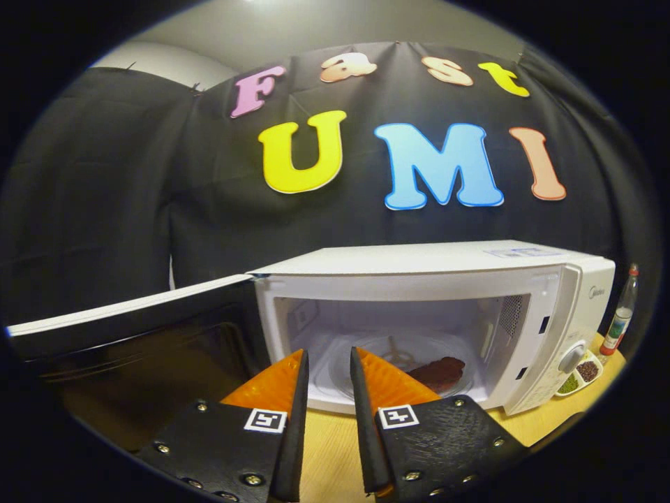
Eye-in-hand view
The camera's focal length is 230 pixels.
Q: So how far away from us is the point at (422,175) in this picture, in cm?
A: It's 55.1 cm away.
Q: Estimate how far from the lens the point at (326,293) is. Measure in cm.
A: Its depth is about 16.4 cm.
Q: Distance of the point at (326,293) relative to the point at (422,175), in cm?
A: ~53.0 cm
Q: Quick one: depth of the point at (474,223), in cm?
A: 51.9 cm.
